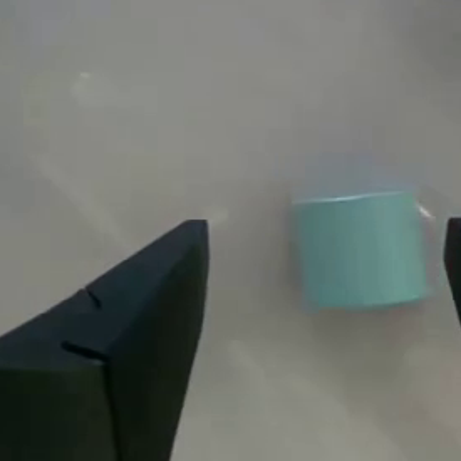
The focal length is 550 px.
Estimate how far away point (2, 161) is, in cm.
17.5
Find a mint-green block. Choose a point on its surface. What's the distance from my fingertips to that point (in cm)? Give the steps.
Where the fingertips would meet: pixel (340, 247), depth ≈ 10.9 cm
Mint-green block: pixel (361, 228), depth ≈ 15.7 cm
Ahead = object depth − fingertip depth = 15.7 − 10.9 = 4.8 cm
Right of the fingertips ≈ 1.1 cm
Down from the fingertips ≈ 0.3 cm
Straight-line distance = √(ahead² + right² + down²) = √(4.8² + 1.1² + 0.3²) = 4.9 cm
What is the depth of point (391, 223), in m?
0.159
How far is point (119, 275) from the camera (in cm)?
7.9
